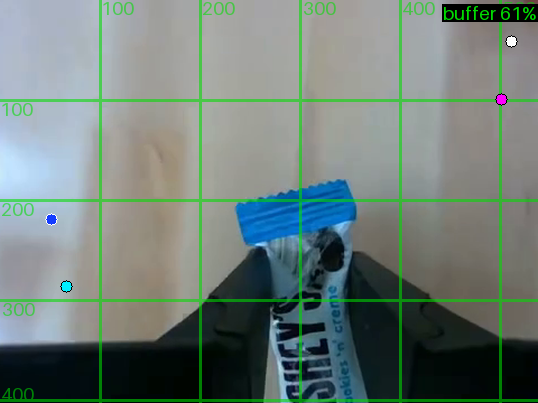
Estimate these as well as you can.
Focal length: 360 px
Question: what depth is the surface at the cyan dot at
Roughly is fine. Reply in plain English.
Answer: The photo places the surface at the cyan dot at a depth of 14 cm.

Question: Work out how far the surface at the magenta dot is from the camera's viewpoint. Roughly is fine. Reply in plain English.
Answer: The surface at the magenta dot appears at a camera distance of 11 cm.

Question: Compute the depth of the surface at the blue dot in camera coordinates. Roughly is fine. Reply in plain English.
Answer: The surface at the blue dot sits 15 cm from the camera.

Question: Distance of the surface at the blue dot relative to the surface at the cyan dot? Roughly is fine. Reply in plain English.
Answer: In the real scene, the surface at the cyan dot and the surface at the blue dot are separated by 3 cm, point to point.

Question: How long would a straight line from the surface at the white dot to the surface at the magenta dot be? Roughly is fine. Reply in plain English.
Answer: The estimated distance from the surface at the magenta dot to the surface at the white dot is 2 cm.

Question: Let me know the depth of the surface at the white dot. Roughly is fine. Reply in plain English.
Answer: Looking through the camera, the surface at the white dot is about 11 cm away.

